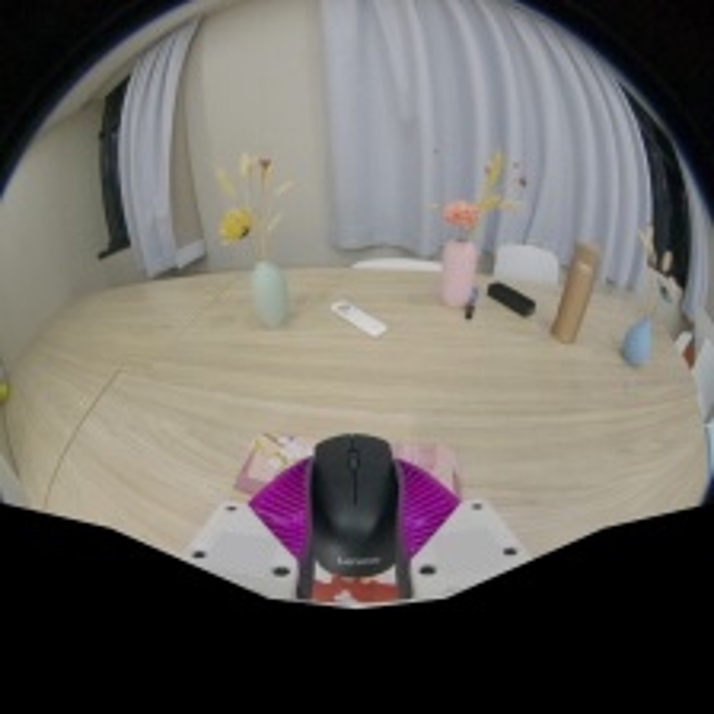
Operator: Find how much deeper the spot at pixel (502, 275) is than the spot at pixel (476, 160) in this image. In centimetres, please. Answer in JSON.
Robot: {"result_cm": 27.4}
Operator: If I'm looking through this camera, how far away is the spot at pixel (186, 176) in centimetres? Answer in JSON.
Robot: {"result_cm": 88.4}
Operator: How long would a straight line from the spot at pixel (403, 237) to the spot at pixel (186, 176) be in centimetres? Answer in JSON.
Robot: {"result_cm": 103.9}
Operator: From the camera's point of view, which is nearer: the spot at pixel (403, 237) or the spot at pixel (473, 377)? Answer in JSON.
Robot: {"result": "spot at pixel (473, 377)"}
